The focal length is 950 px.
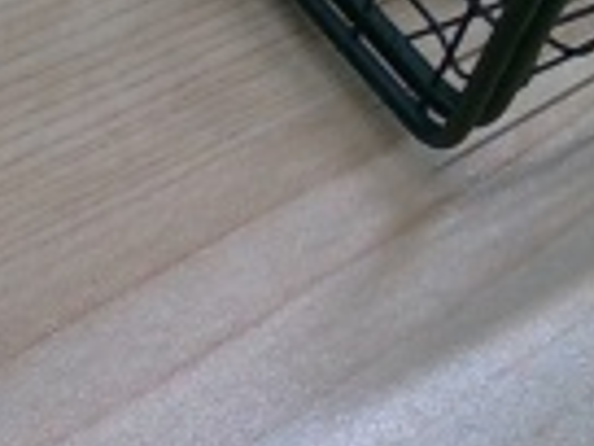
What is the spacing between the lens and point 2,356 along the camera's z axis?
0.10m

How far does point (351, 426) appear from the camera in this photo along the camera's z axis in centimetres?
10.3

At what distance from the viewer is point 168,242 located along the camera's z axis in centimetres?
11.1

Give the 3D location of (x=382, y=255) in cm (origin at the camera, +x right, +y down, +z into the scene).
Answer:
(0.9, 0.4, 11.5)

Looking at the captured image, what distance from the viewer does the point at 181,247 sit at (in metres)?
0.11

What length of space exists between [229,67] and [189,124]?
11 mm

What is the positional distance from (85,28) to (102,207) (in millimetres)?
29

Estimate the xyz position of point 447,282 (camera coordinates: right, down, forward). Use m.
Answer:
(0.017, 0.007, 0.114)

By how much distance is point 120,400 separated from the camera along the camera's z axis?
0.10 meters

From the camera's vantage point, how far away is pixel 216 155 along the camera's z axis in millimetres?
119

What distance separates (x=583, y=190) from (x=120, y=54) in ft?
0.20

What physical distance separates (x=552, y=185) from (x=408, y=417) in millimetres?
37

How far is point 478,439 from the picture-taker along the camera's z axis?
0.342 ft

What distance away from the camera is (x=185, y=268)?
0.11 meters

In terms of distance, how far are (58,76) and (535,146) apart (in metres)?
0.06

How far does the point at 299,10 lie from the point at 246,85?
1.5 cm

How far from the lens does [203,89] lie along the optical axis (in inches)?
4.89

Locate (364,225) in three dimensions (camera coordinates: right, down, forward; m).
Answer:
(0.007, 0.000, 0.117)
